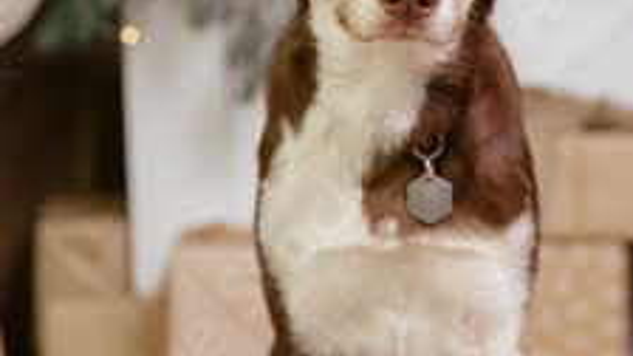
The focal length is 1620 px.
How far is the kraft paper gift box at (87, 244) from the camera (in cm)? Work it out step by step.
Opposite edges: (79, 198), (79, 296)
Physical span ≈ 19.9 cm
Apparent span = 296 - 198 = 98 px
Distance = focal length × physical span / apparent span = 1620 × 19.9 / 98 = 329.0 cm
